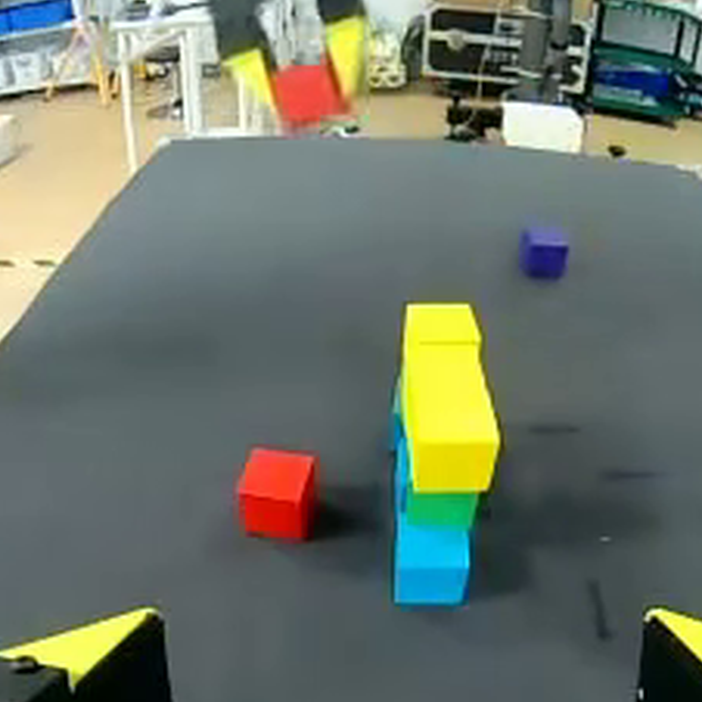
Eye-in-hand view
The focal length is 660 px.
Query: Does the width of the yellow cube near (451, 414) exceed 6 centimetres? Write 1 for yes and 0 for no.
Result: 0
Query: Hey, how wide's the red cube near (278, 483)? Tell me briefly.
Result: I'd put it at 3.5 centimetres.
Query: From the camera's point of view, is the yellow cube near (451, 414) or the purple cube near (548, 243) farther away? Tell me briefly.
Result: It's the purple cube.
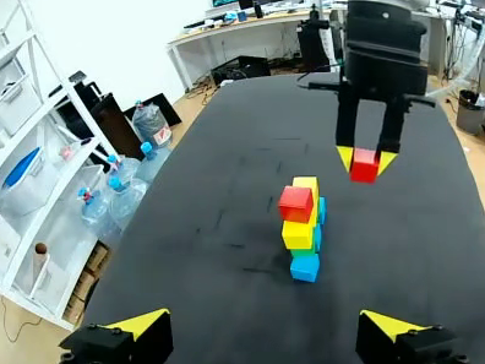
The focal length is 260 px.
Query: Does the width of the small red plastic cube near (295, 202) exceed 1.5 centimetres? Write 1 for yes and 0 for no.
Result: 1
